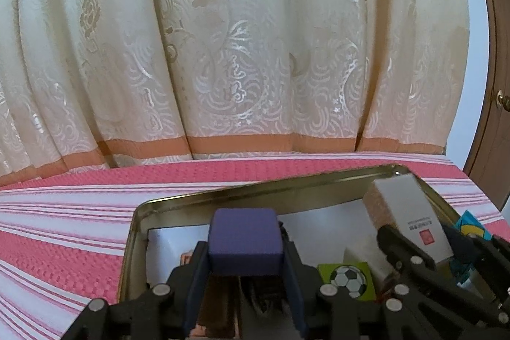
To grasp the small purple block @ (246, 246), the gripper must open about 3.8 cm.
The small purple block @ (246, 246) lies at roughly 10.9 cm from the camera.
